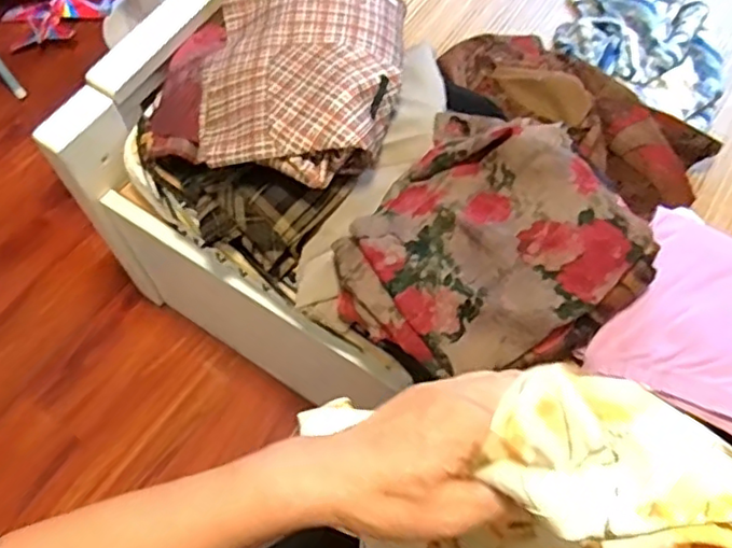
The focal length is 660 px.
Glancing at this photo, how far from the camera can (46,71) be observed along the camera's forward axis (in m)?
1.430

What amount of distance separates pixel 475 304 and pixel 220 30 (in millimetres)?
521

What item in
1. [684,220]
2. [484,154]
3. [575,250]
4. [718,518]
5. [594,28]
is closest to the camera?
[718,518]

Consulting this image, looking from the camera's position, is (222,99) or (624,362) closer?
(624,362)

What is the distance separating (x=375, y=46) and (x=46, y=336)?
0.820m

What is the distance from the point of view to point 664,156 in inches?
31.65

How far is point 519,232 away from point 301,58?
1.014 ft

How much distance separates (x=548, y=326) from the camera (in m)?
0.628

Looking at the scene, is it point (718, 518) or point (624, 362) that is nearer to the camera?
point (718, 518)

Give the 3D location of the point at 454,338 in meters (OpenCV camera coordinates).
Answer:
(0.083, 0.061, 0.629)

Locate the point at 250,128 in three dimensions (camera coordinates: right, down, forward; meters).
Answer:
(-0.127, -0.161, 0.712)

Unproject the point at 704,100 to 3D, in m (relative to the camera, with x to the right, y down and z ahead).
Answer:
(0.437, -0.226, 0.861)

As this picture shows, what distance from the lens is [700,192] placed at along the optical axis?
83.5cm

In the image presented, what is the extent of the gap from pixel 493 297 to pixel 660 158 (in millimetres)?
341

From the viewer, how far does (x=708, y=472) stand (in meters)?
0.264

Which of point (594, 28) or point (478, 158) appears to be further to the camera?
point (594, 28)

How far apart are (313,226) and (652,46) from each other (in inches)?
20.89

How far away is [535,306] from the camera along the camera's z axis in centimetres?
62.3

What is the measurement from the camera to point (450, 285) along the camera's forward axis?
62.9cm

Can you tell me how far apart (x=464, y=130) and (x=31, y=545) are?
0.588 metres

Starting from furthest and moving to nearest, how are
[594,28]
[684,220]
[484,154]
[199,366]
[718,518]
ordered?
[199,366]
[594,28]
[684,220]
[484,154]
[718,518]

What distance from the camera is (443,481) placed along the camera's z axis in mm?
316

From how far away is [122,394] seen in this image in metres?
1.125
